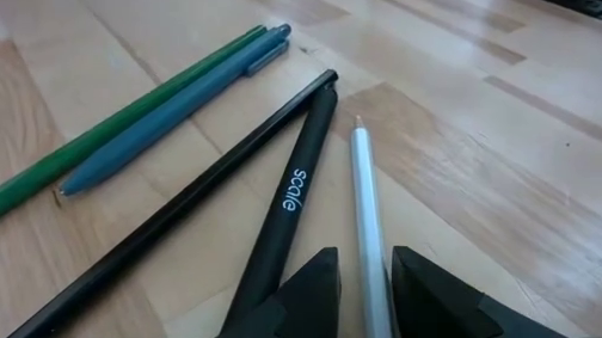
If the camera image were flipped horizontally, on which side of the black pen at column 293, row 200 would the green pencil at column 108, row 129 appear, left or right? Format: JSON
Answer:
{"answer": "right"}
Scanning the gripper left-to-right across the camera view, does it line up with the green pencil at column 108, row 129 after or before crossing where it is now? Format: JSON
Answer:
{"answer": "before"}
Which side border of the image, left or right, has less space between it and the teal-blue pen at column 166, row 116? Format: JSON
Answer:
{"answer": "left"}
